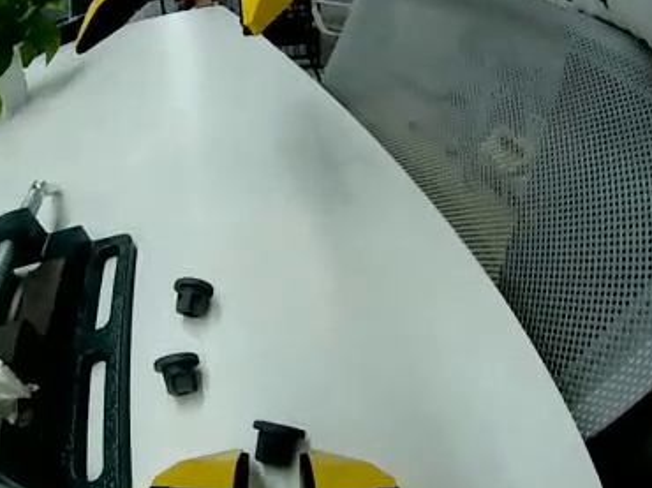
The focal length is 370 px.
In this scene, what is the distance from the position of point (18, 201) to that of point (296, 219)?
25.7 cm

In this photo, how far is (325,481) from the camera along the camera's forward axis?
84 mm

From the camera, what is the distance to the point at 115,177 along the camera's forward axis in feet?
0.875

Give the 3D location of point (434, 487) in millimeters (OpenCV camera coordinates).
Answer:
(44, 86, 111)

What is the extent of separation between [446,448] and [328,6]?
8.028 ft

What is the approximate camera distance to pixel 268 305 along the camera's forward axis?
0.566ft

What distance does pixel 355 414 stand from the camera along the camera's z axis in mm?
133

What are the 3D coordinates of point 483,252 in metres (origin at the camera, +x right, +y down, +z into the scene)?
(0.101, 0.003, 0.223)

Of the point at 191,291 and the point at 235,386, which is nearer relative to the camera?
the point at 235,386

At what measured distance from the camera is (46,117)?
0.428m

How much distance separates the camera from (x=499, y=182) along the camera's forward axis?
0.231 m

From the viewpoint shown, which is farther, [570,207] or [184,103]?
[184,103]

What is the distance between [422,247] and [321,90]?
0.271 metres

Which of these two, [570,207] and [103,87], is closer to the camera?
[570,207]

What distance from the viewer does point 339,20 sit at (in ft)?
6.621

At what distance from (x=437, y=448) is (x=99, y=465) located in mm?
133

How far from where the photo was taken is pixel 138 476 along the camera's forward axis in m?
0.106

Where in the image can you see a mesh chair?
(571, 184)
